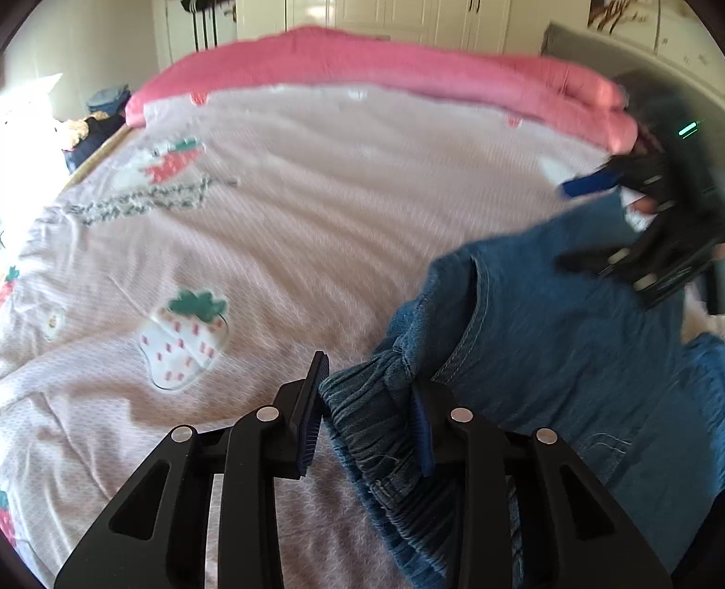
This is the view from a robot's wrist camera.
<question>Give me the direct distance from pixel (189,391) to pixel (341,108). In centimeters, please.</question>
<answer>I'd say 42.0 cm.</answer>
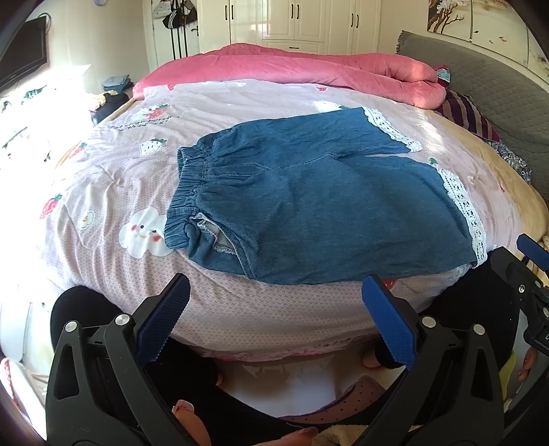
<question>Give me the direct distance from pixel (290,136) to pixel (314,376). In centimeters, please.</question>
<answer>I'd say 63.8 cm.</answer>
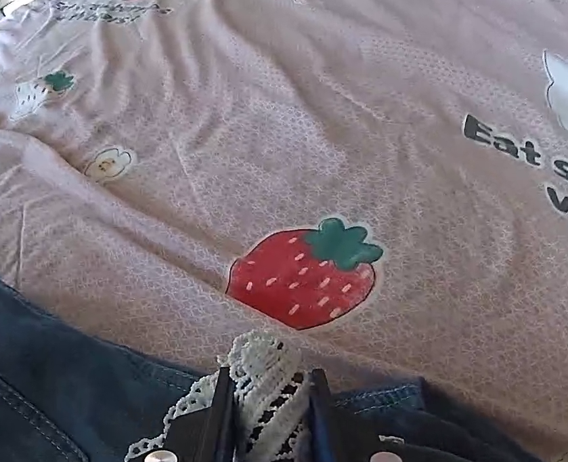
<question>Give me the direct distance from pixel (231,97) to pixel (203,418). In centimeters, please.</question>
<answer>I'd say 23.2 cm.</answer>
